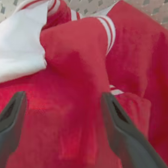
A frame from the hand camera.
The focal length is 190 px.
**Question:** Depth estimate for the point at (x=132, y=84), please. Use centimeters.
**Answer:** 15.7 centimeters

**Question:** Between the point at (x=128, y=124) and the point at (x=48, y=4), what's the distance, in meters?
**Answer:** 0.110 meters

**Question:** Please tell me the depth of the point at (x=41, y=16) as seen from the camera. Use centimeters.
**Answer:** 13.9 centimeters

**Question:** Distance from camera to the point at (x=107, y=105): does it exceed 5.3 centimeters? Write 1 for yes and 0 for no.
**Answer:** 1

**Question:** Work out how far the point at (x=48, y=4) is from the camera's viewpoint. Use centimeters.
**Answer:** 14.4 centimeters

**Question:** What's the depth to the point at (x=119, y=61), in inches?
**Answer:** 6.1 inches

